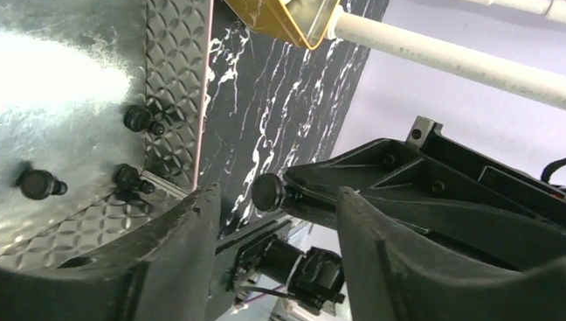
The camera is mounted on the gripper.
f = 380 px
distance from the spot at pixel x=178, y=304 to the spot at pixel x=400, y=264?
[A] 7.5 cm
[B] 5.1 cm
B

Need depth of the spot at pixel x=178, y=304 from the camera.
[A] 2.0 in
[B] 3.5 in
B

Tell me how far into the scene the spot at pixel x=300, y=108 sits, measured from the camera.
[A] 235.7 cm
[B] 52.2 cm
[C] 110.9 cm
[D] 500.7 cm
B

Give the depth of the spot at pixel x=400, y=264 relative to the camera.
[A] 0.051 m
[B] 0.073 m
B

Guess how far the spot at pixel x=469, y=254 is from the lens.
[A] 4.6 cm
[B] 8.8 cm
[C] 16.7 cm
C

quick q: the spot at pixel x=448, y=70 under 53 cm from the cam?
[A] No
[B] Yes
B

